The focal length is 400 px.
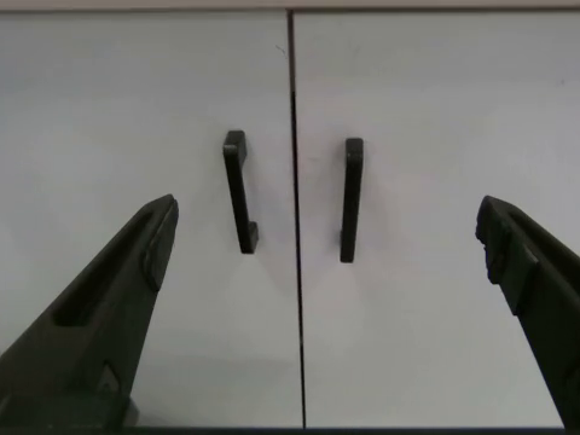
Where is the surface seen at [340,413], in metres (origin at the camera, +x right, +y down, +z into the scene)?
(0.064, 0.252, 0.504)

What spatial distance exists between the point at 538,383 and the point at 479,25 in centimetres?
38.3

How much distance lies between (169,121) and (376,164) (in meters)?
0.146

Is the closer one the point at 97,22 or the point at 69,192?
the point at 97,22

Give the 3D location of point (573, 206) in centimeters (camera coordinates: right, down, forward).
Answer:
(20.0, -0.8, 27.1)

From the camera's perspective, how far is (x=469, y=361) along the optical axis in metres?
0.398

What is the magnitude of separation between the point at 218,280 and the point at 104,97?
18.4cm

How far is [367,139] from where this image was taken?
25.9 cm

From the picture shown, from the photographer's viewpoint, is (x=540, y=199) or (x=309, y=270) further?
(x=309, y=270)

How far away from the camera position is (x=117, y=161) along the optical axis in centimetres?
30.4

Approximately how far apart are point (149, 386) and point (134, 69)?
423 mm

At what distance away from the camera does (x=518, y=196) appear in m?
0.271

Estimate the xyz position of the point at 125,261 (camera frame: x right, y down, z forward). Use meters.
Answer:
(-0.040, 0.011, 0.098)

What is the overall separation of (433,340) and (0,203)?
0.415 metres

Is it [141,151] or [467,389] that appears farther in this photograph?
[467,389]

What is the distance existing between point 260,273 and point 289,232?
60mm

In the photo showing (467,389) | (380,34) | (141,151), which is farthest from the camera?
(467,389)

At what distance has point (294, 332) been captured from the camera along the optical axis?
0.404 meters

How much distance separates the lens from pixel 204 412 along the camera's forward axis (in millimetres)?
557

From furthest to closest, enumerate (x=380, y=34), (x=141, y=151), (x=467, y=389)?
(x=467, y=389), (x=141, y=151), (x=380, y=34)

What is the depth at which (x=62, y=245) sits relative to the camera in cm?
37.5

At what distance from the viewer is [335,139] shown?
0.261 metres

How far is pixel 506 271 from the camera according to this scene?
10.6 cm
